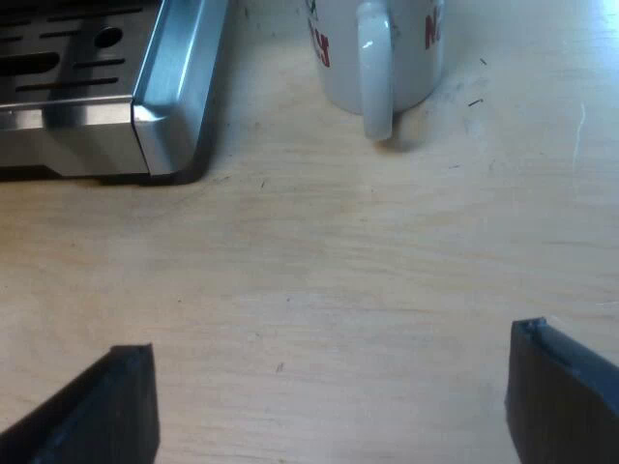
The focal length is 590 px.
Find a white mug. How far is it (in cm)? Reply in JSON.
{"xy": [387, 48], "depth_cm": 29.7}
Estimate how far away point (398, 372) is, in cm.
28.5
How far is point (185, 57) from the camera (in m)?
0.352
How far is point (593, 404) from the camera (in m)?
0.080
